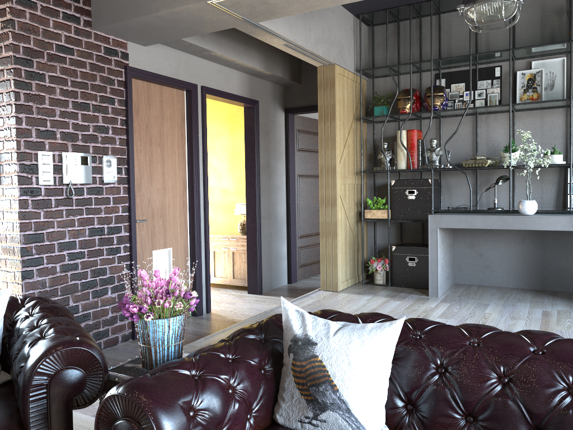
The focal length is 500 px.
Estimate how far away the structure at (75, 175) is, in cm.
410.1
